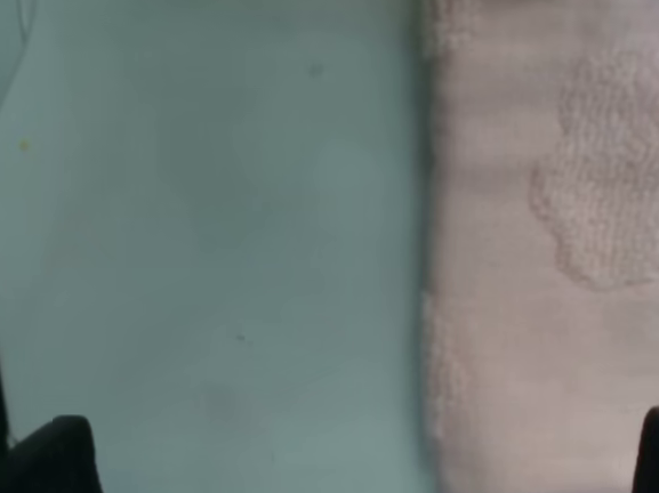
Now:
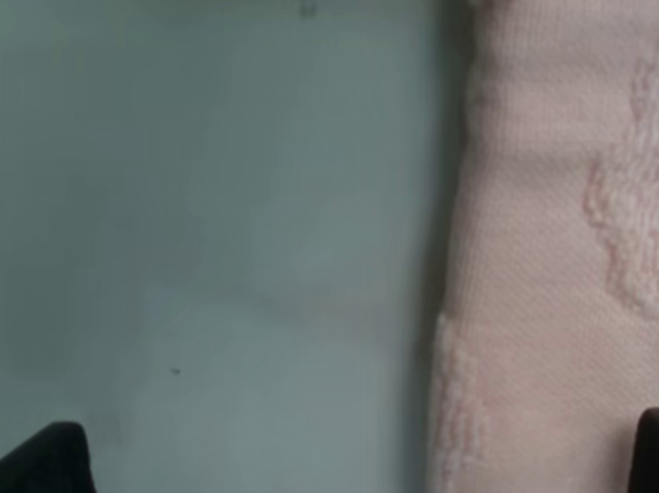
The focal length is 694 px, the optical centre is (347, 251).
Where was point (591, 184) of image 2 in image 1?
[533, 186]
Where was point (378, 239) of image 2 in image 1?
[377, 234]
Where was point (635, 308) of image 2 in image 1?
[582, 283]
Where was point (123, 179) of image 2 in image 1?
[190, 197]
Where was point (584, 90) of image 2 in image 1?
[518, 115]
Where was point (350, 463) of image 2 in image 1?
[372, 409]
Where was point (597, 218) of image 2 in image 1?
[542, 212]
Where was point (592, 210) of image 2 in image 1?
[537, 206]
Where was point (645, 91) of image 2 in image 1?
[570, 112]
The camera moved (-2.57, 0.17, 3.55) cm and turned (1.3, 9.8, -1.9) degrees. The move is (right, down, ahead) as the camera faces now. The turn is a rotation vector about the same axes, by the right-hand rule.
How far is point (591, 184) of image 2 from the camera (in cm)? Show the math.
Same point in image 1: (533, 186)
Lens distortion: small
With the camera's turn undone = (533, 186) rotated by (-1.3, -9.8, 1.9) degrees = (412, 208)
Parallax in x = 412 - 591 = -179 px
Pixels from centre = 412 - 347 = 65 px
Depth = (focal length * move right - pixels from centre * move ahead) / parallax = (694 * (-2.57) - 65 * 3.55) / (-179) = (-1783.58 - 230.75) / (-179) = -2014.33 / (-179) = 11.3 cm
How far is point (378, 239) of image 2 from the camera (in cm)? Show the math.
Same point in image 1: (377, 234)
Lens distortion: small
With the camera's turn undone = (377, 234) rotated by (-1.3, -9.8, 1.9) degrees = (258, 249)
Parallax in x = 258 - 378 = -120 px
Pixels from centre = 258 - 347 = -89 px
Depth = (focal length * move right - pixels from centre * move ahead) / parallax = (694 * (-2.57) - (-89) * 3.55) / (-120) = (-1783.58 - (-315.95)) / (-120) = -1467.63 / (-120) = 12.2 cm
